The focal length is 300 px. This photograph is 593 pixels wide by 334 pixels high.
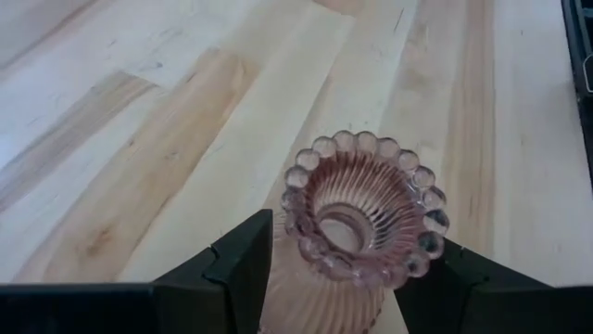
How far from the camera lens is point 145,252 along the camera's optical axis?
14.5cm

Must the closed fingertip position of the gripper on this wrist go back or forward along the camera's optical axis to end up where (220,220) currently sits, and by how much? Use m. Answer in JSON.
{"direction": "forward", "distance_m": 0.049}

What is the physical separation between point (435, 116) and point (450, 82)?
1.70 inches

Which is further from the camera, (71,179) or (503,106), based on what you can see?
(503,106)

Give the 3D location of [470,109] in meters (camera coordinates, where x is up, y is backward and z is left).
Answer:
(0.046, -0.225, -0.129)

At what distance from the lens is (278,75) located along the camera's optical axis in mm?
216

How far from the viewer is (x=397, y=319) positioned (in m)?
0.14

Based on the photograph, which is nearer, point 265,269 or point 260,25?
point 265,269

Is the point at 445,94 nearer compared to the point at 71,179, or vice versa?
the point at 71,179

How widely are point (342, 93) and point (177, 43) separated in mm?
126

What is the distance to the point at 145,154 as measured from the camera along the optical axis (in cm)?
17.1

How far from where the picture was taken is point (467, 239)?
172 millimetres

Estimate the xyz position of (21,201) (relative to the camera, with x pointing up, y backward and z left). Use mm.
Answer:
(-16, -149, 139)

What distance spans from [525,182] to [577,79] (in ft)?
0.44

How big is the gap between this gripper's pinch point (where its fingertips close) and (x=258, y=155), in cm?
8.4

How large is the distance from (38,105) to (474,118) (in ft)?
0.95

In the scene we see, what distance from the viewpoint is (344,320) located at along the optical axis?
142 millimetres

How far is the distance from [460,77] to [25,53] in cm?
31.5

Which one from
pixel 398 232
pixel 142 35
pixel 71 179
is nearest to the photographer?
pixel 398 232

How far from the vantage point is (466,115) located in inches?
8.72

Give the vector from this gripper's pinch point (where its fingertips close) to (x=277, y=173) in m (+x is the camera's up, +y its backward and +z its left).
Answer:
(0.017, -0.067, 0.023)

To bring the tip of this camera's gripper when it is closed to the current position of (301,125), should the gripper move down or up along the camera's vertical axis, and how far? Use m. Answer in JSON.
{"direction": "up", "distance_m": 0.048}

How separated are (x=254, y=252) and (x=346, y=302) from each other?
0.09 m

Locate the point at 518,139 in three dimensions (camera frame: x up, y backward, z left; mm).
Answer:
(22, -217, -160)

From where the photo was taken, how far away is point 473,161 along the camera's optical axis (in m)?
0.20

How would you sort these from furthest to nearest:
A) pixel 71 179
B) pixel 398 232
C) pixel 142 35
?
pixel 142 35
pixel 71 179
pixel 398 232

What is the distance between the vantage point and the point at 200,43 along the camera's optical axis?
222 mm
